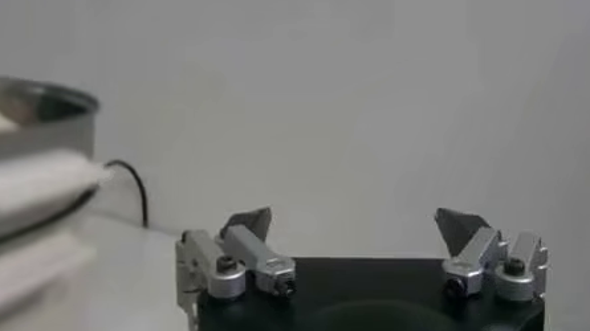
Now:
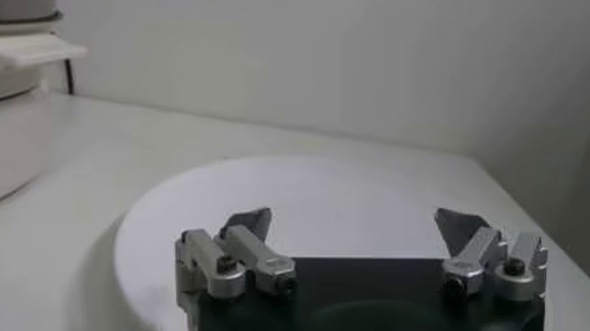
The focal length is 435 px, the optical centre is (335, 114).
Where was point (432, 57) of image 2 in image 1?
[566, 224]
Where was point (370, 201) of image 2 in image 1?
out of view
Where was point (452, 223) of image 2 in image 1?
on the gripper
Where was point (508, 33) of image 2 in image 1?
out of view
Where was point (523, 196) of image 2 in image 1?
out of view
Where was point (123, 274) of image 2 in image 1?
out of view
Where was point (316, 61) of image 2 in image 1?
[407, 219]
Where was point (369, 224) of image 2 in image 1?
out of view
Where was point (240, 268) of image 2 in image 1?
on the gripper
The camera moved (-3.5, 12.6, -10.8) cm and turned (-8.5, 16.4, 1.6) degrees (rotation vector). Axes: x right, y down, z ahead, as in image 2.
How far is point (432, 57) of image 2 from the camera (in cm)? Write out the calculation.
Same point in image 1: (566, 224)
Lens distortion: small
Without the rotation = (566, 224) rotated by (8.5, -16.4, -1.6) degrees = (422, 146)
Disparity in y = 146 - 57 = 89 px
Pixels from centre = 146 - 114 = 32 px
Depth = (focal length * move down - pixels from centre * move ahead) / disparity = (435 * 12.6 - 32 * (-10.8)) / 89 = (5481 - (-345.6)) / 89 = 5826.6 / 89 = 65.5 cm
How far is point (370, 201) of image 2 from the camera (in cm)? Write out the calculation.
Same point in image 1: out of view, so can't triangulate
Depth ~ 44.9 cm
